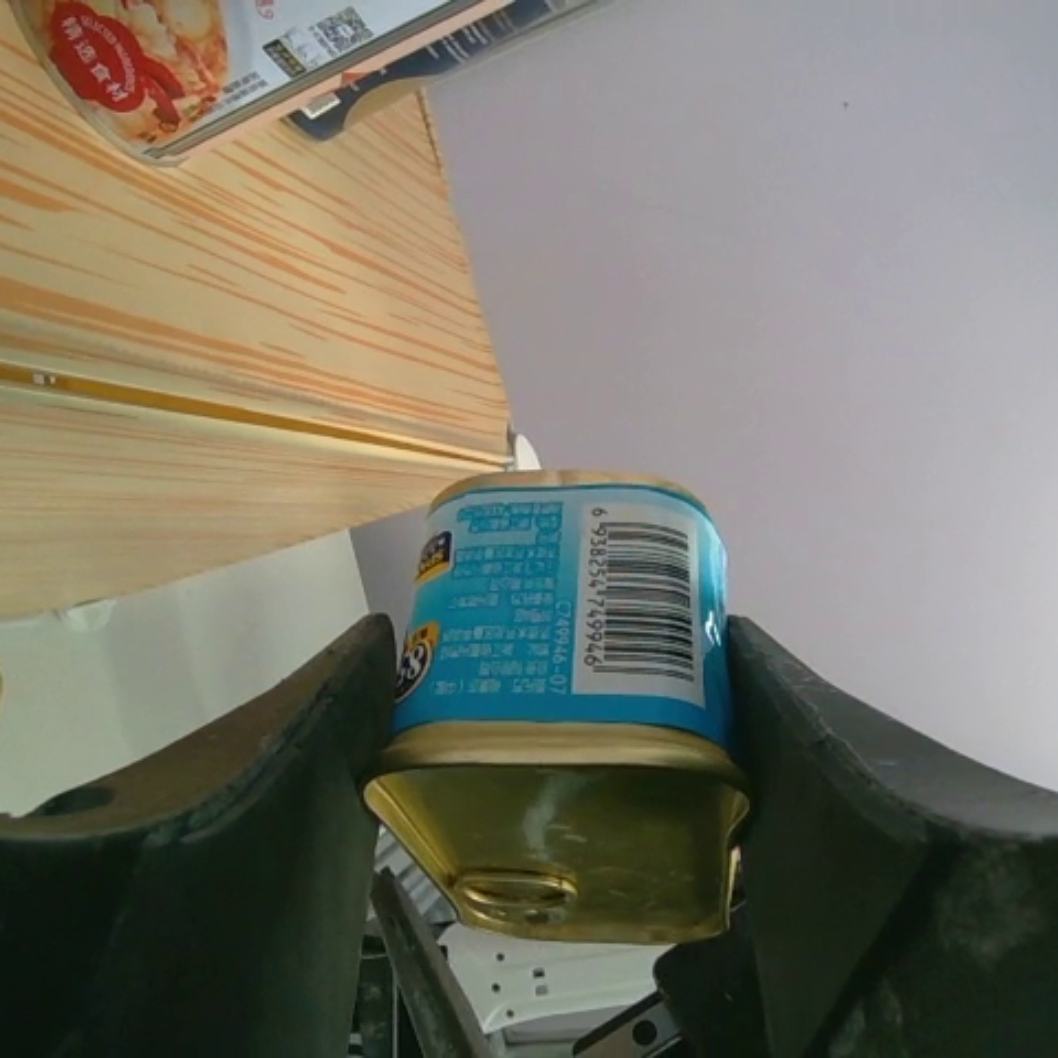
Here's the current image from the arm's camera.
How much jaw opening does the can at (554, 776) require, in centimetres? Say it as you would aloud.
Answer:
Four centimetres.
What's the z-distance of the can at (554, 776) from the camera, in centimetres? Say it as you would aloud.
Answer:
Eleven centimetres.
What's the camera depth reading for the gold tin at (558, 832), in centimetres? Say it as you would aloud.
Answer:
Thirteen centimetres.
